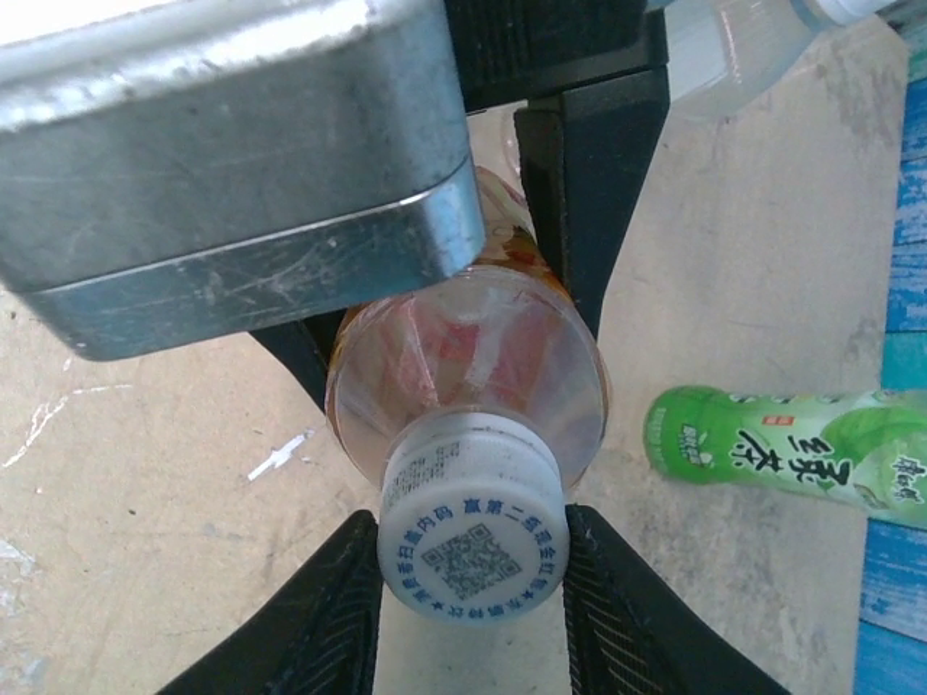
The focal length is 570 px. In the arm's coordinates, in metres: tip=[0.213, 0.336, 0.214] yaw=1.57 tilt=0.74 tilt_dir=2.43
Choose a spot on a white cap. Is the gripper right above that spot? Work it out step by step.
White cap: pixel (472, 543)
Spot straight below the gripper: (472, 537)
Offset right in the picture ~ -0.006 m
Offset up in the picture ~ 0.003 m
Picture right, in the arm's axes = (cos(yaw), sin(yaw)) = (cos(1.57), sin(1.57)) = (0.001, 1.000)
Picture up, in the arm's axes = (-sin(yaw), cos(yaw)) = (-1.000, 0.001)
Move = offset right * picture right + offset up * picture up = -0.006 * (0.001, 1.000) + 0.003 * (-1.000, 0.001) = (-0.003, -0.006) m
Goal = tip + move = (0.213, 0.336) + (-0.003, -0.006) = (0.210, 0.330) m
Length of the move = sqrt((-0.003)**2 + (-0.006)**2) = 0.007 m
Lined up (within 0.02 m)? 0.007 < 0.02, so yes
